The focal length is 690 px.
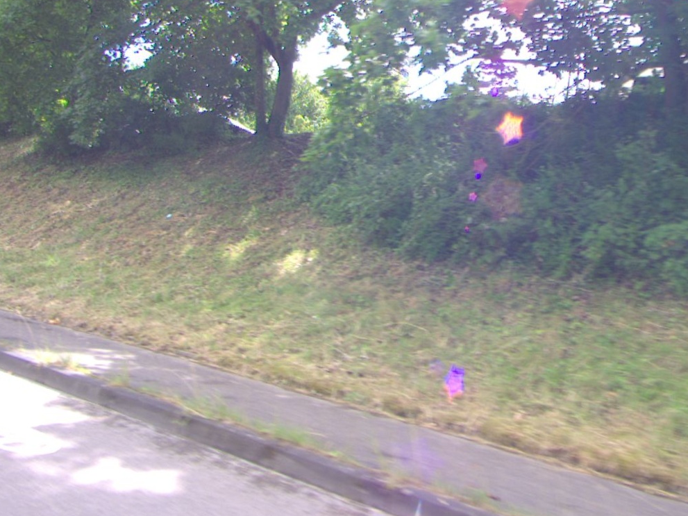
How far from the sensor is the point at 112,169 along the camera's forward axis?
19123 millimetres

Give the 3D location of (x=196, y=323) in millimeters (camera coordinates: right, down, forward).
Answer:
(-1837, 801, 9123)

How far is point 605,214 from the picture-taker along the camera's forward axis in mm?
8588

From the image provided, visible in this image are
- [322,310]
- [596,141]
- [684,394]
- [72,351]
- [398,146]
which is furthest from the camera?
[398,146]

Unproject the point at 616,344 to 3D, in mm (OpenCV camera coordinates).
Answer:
(2832, 862, 6774)

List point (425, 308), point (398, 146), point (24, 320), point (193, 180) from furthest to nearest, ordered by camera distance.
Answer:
1. point (193, 180)
2. point (398, 146)
3. point (24, 320)
4. point (425, 308)

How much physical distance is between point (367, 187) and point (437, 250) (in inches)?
97.4

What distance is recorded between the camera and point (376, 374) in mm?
6985

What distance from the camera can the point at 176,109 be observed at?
19.5m

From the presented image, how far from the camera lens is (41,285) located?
11.6m

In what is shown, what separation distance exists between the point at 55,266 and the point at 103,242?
116cm

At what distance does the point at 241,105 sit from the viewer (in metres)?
19.5

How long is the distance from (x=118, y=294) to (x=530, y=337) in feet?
20.3

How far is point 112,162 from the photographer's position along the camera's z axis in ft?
65.3

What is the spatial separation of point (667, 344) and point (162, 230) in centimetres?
996

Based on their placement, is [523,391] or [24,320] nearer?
[523,391]

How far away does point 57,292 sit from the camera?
1093 cm

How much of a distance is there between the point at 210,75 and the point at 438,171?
9551 mm

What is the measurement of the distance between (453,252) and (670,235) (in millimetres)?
3333

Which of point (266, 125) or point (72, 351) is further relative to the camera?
point (266, 125)

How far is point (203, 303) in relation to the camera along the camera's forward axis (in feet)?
31.8

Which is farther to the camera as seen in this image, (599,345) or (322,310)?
(322,310)

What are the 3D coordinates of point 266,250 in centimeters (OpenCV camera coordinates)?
(-125, -12, 1175)
